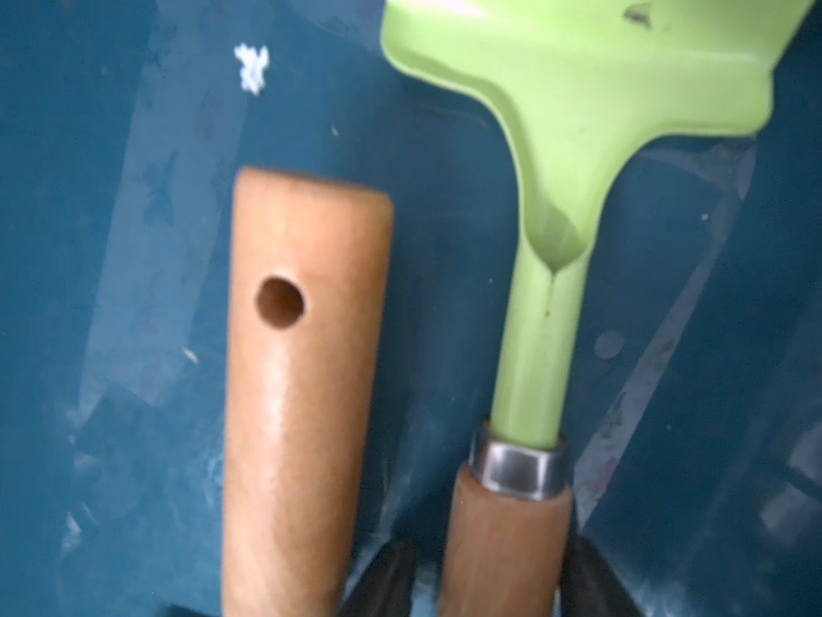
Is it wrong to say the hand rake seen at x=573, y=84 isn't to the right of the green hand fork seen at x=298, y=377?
Yes.
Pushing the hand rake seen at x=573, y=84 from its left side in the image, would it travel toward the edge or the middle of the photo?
The edge.
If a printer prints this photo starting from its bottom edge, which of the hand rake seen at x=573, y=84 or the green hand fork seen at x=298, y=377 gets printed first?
The green hand fork.
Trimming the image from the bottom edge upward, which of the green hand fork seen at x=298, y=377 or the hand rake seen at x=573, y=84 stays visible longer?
The hand rake.
